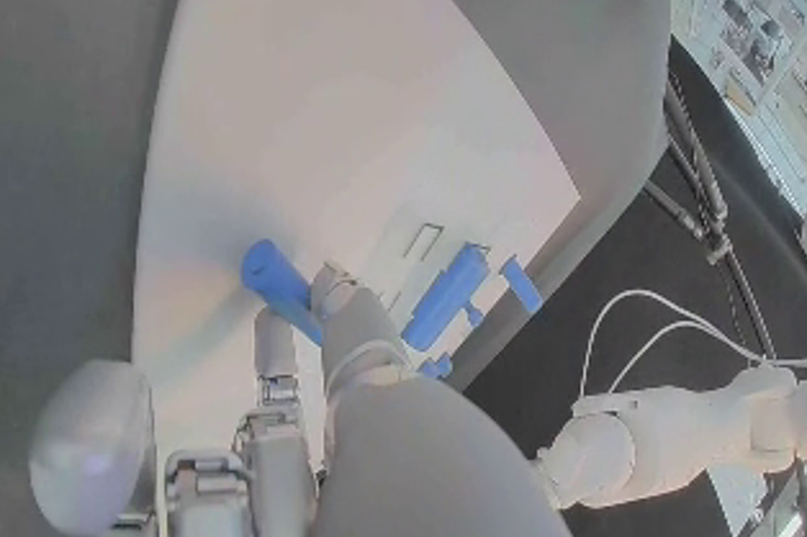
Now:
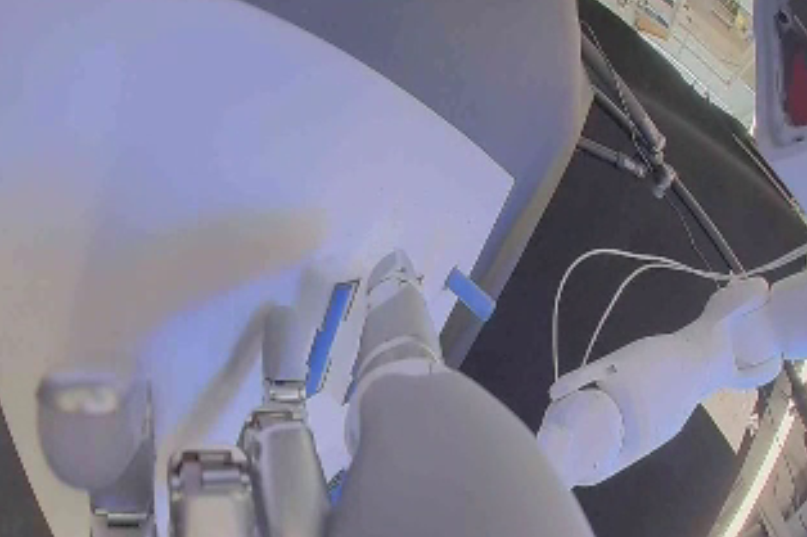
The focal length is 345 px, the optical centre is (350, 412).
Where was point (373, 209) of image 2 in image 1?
[465, 175]
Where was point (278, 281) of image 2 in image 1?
[382, 205]
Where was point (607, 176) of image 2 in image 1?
[666, 226]
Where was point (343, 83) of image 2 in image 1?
[470, 65]
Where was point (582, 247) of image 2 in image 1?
[629, 284]
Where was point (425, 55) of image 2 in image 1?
[534, 63]
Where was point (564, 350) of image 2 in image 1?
[593, 373]
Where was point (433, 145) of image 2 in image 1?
[522, 139]
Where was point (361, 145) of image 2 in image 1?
[470, 118]
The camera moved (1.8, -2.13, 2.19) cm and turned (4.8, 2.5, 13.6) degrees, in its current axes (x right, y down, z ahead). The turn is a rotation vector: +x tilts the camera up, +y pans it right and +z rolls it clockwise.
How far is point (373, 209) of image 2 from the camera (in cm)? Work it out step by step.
Match in image 1: (465, 175)
Lens distortion: too large to triangulate
Estimated depth ≈ 14.1 cm
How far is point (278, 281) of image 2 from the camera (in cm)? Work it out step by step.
Match in image 1: (382, 205)
Lens distortion: too large to triangulate
Estimated depth ≈ 12.1 cm
